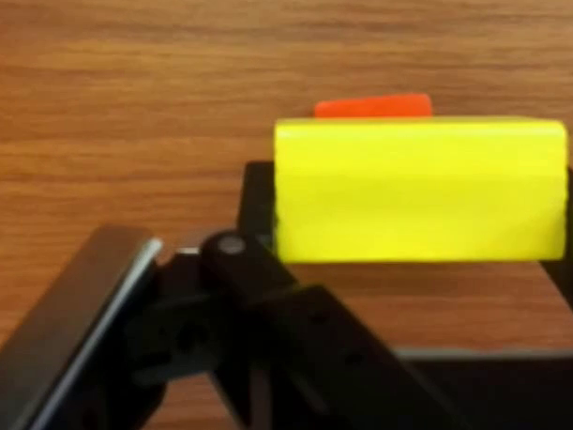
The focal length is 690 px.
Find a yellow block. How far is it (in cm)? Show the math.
Pixel: (402, 189)
Endpoints: (276, 190), (566, 188)
Span in the image = √((566 - 276)² + (190 - 188)²) = 290 px
Physical span ≈ 6.0 cm
Depth = focal length · physical span / span in the image = 690 · 6.0 / 290 = 14.3 cm
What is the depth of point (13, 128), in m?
0.213
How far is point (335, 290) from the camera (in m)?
0.207
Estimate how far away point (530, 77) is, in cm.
20.3
